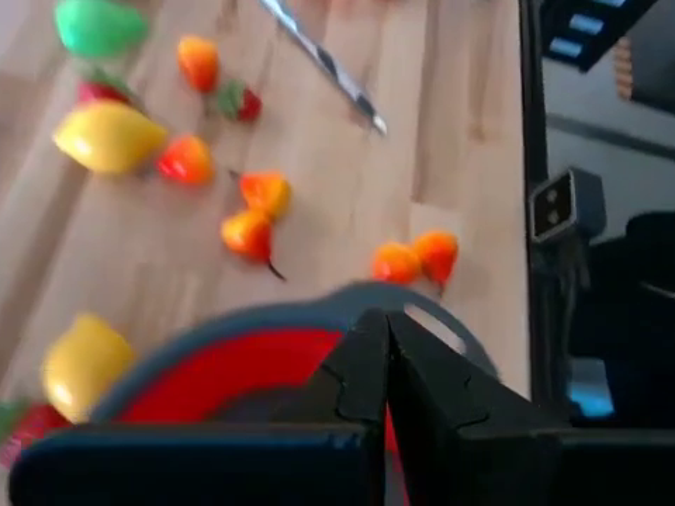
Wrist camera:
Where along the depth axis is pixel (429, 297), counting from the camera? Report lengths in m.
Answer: 0.313 metres
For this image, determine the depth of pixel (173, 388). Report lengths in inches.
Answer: 9.1 inches
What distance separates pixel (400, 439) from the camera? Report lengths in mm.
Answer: 86 millimetres
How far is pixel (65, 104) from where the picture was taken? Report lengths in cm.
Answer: 31.3 centimetres
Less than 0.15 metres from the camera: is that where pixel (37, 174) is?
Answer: no
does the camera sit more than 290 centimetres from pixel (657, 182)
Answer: no
